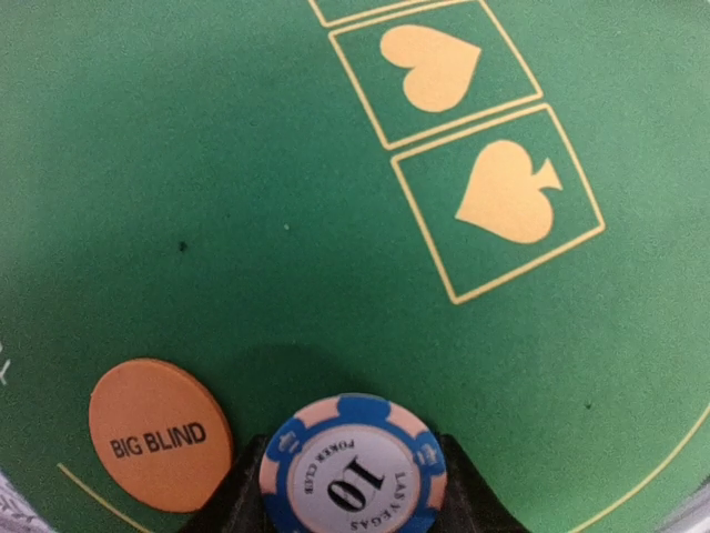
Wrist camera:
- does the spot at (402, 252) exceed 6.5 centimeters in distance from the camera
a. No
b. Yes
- b
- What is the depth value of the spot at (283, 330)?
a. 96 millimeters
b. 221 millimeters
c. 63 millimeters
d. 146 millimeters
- a
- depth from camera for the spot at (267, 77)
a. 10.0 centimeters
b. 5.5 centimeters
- a
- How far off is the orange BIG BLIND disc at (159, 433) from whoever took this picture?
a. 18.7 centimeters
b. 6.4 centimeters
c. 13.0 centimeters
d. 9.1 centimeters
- d
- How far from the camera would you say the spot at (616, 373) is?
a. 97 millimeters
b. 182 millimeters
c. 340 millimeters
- a
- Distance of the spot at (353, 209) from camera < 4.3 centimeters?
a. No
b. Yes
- a
